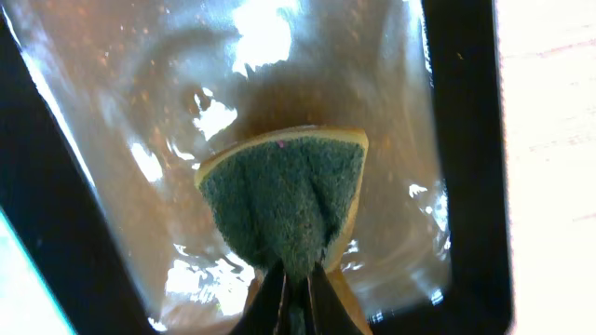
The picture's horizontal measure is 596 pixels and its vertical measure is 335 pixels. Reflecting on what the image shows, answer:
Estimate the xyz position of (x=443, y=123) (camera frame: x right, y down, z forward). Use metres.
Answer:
(0.073, -0.021, 0.147)

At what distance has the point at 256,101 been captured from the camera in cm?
14.2

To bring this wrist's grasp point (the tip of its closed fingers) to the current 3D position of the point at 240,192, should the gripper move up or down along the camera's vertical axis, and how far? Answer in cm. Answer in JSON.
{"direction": "up", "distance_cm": 2.6}

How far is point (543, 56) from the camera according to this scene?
0.149 meters

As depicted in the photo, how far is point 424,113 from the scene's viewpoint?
150mm

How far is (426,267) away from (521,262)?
62 millimetres

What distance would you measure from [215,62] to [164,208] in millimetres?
77

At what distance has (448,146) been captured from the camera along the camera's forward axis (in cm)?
14.9

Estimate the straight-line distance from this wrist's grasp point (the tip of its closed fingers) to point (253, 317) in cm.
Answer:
3.6

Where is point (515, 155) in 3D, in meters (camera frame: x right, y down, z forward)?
(0.119, -0.006, 0.162)

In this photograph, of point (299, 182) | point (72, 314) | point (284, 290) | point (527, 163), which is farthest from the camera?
point (527, 163)

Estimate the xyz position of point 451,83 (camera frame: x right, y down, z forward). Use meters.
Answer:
(0.069, -0.037, 0.133)

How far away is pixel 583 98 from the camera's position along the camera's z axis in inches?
6.16

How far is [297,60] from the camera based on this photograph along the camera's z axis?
0.456 ft

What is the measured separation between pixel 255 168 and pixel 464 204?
0.109 m

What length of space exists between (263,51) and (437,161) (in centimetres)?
10.3

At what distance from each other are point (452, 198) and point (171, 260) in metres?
0.153

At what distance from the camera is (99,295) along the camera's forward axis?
5.53 inches

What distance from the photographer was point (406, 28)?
13.8 cm

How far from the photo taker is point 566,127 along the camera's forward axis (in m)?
0.160

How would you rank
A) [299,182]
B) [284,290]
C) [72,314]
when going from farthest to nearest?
[72,314], [299,182], [284,290]

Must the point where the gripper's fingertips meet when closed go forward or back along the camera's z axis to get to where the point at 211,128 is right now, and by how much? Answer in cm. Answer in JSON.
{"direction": "forward", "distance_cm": 4.9}

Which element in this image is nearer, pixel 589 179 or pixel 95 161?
pixel 95 161

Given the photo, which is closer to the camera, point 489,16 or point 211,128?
point 489,16

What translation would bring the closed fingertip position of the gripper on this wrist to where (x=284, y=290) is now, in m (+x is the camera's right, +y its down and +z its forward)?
(-0.002, -0.004, -0.020)

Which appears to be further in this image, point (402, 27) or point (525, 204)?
point (525, 204)

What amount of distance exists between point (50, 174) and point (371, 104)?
5.80 inches
